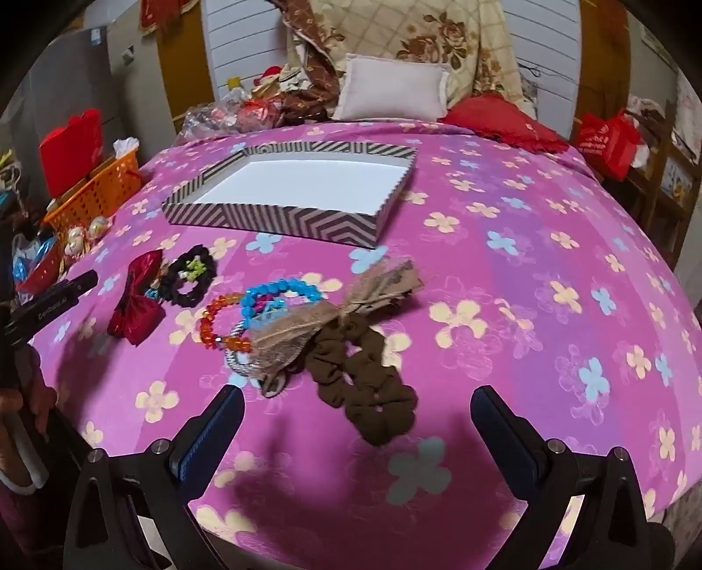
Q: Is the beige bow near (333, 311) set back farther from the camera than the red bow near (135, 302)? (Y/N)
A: N
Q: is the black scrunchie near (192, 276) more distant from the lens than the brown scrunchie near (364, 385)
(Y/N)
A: Y
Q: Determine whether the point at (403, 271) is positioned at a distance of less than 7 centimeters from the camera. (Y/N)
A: N
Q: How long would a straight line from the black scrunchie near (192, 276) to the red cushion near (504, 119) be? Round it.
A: ~85 centimeters
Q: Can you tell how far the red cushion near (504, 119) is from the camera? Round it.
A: ~54 centimeters
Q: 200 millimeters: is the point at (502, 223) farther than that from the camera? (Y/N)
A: Y
